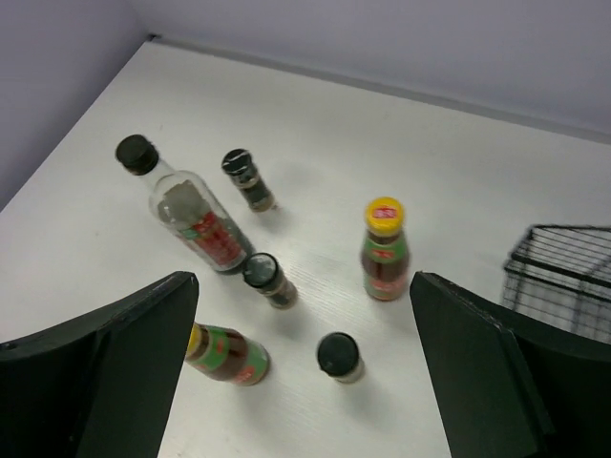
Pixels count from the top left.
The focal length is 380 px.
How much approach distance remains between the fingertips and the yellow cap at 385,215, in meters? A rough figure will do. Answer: About 0.13 meters
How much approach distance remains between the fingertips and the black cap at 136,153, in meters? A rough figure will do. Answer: About 0.17 meters
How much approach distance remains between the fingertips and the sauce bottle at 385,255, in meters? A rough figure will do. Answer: About 0.13 meters
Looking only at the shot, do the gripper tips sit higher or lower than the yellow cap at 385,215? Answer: Lower
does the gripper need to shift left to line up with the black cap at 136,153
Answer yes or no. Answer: Yes
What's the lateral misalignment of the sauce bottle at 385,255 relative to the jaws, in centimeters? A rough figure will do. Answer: Right: 8 centimeters
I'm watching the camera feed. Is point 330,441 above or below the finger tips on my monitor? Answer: Below
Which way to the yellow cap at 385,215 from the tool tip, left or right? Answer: Right
